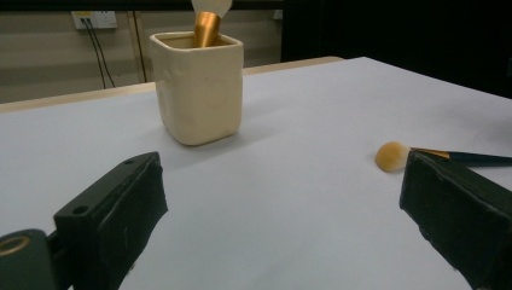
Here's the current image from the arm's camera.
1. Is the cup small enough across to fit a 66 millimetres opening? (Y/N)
N.
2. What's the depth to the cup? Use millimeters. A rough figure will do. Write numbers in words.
Two hundred fifty-nine millimetres.
